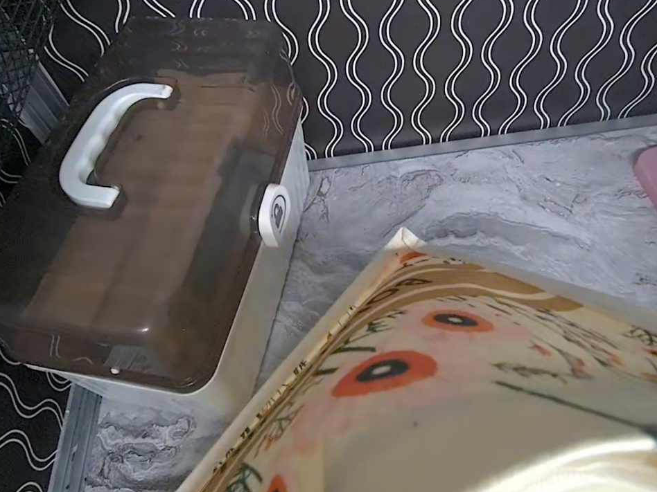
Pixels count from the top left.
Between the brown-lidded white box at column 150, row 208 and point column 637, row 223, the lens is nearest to the brown-lidded white box at column 150, row 208.
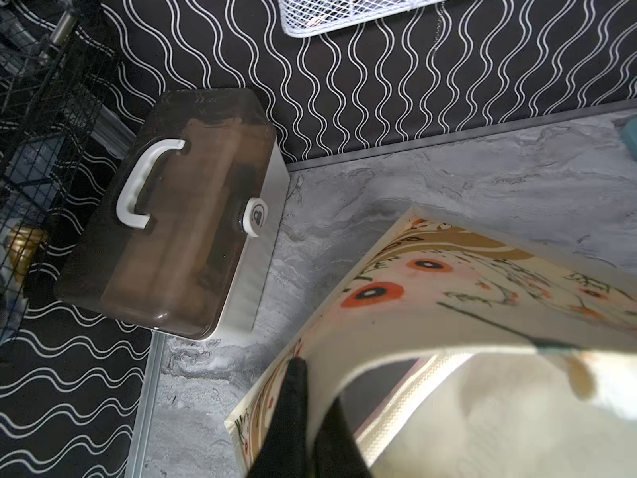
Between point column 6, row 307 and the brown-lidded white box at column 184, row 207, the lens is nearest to point column 6, row 307.
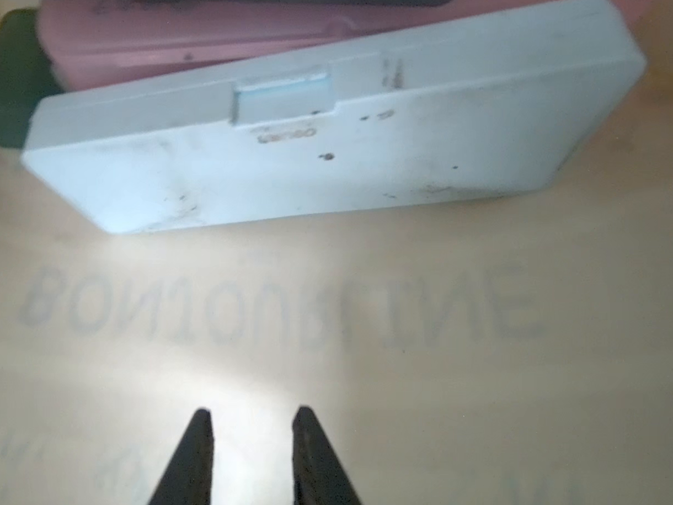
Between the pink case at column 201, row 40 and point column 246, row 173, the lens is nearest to the pink case at column 201, row 40.
